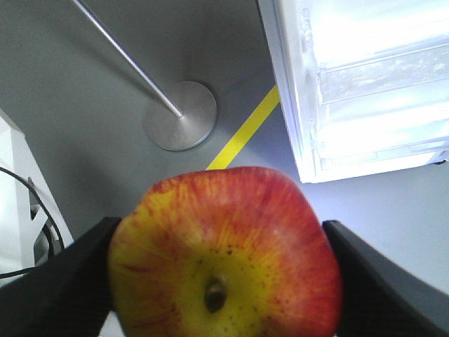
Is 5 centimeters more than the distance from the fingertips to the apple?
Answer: yes
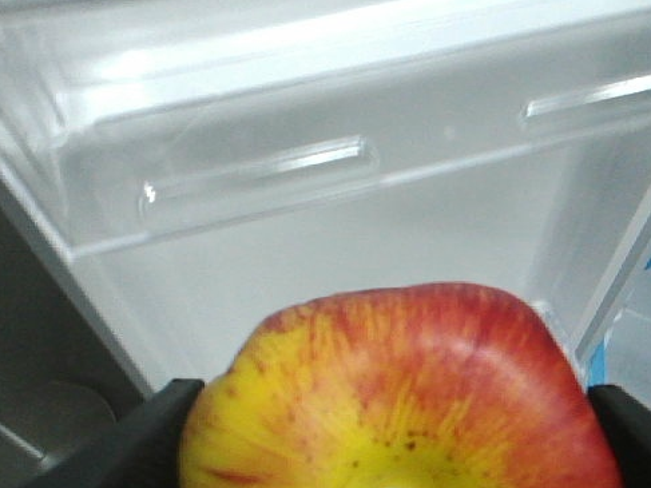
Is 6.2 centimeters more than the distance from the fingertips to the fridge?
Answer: no
